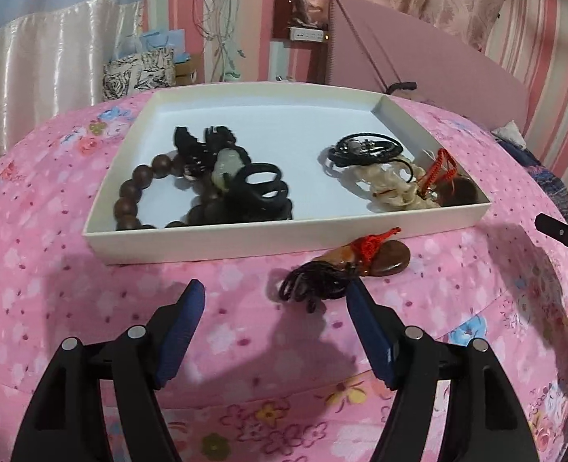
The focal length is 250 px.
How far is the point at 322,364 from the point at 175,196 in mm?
156

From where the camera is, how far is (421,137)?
0.845ft

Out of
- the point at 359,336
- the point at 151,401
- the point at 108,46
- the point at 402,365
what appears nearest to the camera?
the point at 151,401

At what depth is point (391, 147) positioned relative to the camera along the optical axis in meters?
0.208

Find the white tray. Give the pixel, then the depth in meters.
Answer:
(193,241), 0.132 meters

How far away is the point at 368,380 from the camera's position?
0.109 metres

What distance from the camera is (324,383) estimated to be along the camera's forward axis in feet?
0.354

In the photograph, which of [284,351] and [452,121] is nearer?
[284,351]

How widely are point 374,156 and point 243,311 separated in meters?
0.161

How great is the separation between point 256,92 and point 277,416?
0.330m

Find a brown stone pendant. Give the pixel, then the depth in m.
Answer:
(387, 259), 0.155 m

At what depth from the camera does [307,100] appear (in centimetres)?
30.6

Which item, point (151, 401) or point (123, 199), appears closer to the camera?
point (151, 401)

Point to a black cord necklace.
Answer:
(363,148)

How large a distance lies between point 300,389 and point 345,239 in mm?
95

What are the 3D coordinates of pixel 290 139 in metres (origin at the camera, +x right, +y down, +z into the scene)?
(0.007, -0.095, 0.249)

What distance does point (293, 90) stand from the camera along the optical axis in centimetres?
29.4

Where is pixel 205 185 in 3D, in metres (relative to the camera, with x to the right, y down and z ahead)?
(-0.055, -0.031, 0.167)

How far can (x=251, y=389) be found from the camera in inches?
4.07

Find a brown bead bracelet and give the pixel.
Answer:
(133, 193)

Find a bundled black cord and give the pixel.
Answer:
(315,286)

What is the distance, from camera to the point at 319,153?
0.779 ft
